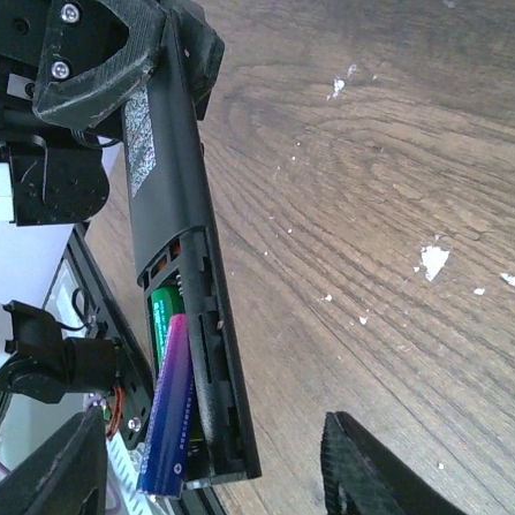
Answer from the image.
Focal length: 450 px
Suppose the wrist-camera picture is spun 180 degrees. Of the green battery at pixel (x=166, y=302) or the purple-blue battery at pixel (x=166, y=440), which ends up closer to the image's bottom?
the green battery

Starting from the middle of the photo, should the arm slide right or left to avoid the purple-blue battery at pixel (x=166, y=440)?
right

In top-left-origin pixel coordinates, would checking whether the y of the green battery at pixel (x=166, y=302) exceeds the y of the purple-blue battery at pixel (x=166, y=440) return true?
no

